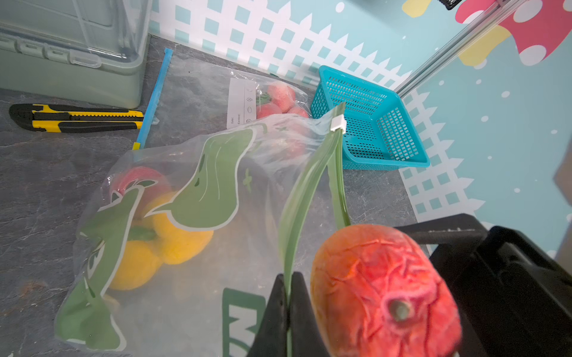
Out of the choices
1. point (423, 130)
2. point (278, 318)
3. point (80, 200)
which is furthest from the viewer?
point (423, 130)

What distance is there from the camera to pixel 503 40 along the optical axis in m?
0.54

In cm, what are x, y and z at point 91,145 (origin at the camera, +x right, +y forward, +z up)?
(-29.6, 30.0, 3.8)

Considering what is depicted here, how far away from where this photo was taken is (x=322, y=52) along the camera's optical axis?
582mm

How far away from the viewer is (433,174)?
2.171 feet

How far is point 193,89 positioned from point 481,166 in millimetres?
768

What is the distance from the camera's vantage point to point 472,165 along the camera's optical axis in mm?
573

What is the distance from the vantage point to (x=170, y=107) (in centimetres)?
38.2

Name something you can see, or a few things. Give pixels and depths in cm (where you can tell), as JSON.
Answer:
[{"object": "yellow utility knife", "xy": [77, 119], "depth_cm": 29.3}, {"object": "white slider", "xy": [338, 123]}, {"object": "zip-top bag", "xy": [200, 200]}, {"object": "blue zipper", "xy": [154, 92], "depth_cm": 37.4}]

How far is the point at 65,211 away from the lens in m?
0.26

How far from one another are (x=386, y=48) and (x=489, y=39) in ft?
0.91

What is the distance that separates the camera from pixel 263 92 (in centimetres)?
44.0

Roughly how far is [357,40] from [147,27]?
1.670ft

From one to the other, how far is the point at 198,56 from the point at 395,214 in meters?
0.65

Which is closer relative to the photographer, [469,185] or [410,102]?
[469,185]

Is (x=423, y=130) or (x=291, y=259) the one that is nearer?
(x=291, y=259)

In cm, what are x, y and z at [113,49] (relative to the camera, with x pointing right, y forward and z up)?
(-21.6, 24.7, 14.3)

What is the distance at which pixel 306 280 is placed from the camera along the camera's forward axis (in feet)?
1.25
